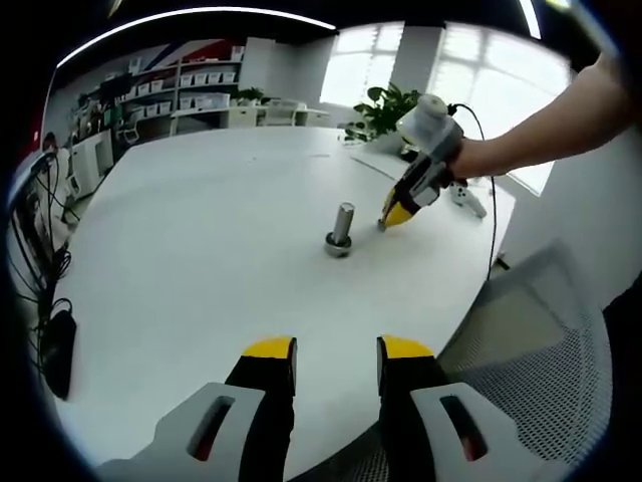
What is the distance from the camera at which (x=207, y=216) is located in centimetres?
29.2

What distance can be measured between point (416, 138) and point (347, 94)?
3.845 m

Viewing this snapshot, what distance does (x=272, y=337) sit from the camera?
6.91 inches

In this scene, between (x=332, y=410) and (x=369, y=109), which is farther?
(x=369, y=109)

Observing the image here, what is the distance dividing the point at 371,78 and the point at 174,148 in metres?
3.394

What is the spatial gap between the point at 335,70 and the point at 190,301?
14.505 ft

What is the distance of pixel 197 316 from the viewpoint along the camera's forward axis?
16.9 cm

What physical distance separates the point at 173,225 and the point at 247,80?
198.65 inches

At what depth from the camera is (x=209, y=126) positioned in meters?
3.364

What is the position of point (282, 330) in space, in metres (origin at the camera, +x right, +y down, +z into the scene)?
(-0.047, 0.080, 0.183)

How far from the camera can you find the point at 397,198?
33.1 cm

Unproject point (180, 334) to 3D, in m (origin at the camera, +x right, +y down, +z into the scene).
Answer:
(-0.143, 0.085, 0.148)

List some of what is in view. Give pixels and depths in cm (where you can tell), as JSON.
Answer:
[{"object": "stud", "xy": [342, 226], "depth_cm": 25.9}, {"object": "plant", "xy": [386, 108], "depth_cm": 82.1}, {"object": "grey mesh chair", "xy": [542, 331]}]

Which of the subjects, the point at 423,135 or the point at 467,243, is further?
the point at 467,243

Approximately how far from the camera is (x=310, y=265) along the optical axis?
0.846ft

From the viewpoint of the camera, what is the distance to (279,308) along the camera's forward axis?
0.202 meters

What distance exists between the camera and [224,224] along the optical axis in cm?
28.6

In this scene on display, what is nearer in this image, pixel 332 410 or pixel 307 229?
pixel 332 410
